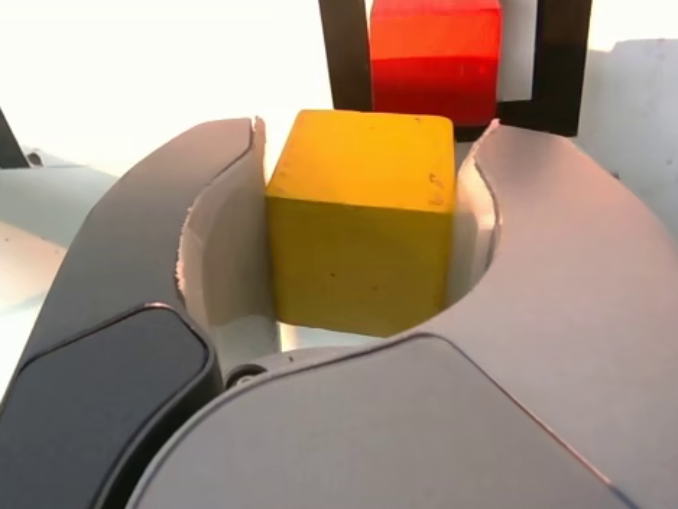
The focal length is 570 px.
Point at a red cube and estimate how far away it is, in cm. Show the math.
Pixel: (434, 41)
Edges: (370, 50), (499, 50)
Span in the image = 499 - 370 = 129 px
True span ≈ 3.8 cm
Distance = focal length · true span / span in the image = 570 · 3.8 / 129 = 16.8 cm
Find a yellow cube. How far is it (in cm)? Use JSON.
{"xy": [360, 271], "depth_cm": 11.5}
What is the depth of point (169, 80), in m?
0.255
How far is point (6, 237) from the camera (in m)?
0.343
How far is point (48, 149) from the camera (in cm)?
29.5
